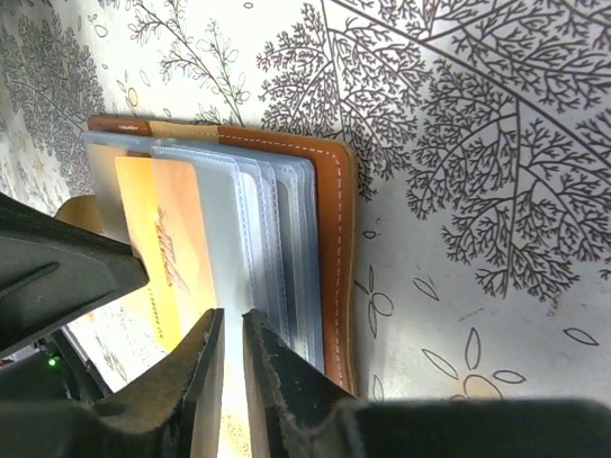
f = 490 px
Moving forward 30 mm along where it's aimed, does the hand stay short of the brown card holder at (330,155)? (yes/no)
No.

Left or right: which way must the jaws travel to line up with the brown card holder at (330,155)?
right

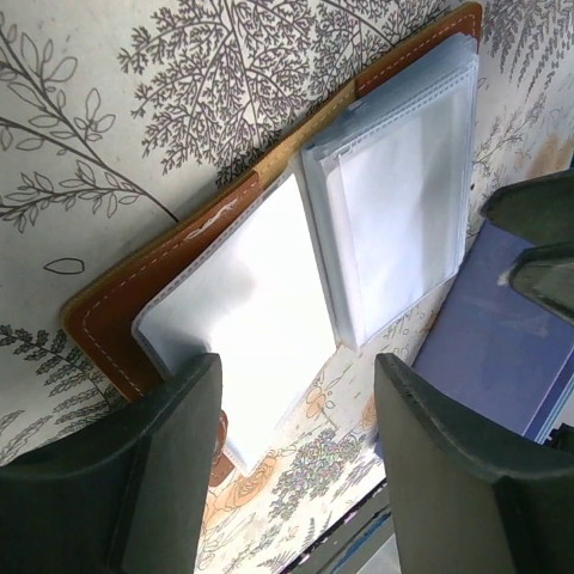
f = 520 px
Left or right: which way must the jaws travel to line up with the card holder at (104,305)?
left

